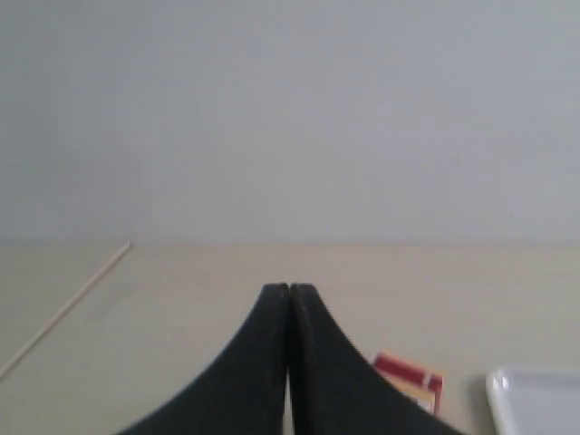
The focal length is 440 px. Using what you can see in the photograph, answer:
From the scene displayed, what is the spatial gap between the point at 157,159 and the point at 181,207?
86mm

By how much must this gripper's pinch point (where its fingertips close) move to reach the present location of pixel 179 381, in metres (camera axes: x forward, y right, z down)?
(0.326, -0.109, 0.150)

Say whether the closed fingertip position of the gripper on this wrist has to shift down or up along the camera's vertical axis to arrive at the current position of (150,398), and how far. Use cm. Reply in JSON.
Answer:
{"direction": "down", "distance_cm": 15.8}

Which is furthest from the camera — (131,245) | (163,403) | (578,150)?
(131,245)

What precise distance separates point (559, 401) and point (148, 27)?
0.64 m

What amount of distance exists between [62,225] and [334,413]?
80.1cm

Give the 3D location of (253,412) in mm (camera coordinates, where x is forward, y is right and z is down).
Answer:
(63, -5, 30)

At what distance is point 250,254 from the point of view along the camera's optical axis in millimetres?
702

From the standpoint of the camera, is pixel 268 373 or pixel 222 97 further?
pixel 222 97

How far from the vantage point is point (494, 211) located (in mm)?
660

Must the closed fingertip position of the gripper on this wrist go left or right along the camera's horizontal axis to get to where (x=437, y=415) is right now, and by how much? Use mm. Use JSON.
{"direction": "right", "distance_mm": 126}

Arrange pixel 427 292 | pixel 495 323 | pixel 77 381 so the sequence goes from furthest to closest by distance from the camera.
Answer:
pixel 427 292 → pixel 495 323 → pixel 77 381

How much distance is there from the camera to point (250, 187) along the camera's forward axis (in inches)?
27.31

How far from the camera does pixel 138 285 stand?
632mm

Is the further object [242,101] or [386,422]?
[242,101]

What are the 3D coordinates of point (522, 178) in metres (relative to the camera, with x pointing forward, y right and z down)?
(0.637, 0.331, -0.026)

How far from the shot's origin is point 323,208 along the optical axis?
2.272 ft

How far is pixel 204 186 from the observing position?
703 mm

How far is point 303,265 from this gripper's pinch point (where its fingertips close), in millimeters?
541

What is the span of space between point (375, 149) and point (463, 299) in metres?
0.23

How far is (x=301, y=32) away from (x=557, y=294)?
462 millimetres

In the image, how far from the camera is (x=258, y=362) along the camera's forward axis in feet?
0.26

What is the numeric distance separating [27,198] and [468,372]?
0.70 metres

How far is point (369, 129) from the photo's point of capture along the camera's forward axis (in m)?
0.64

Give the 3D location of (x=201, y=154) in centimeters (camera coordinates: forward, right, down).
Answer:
(68.3, -13.3, -6.6)

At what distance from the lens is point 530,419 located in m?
0.38
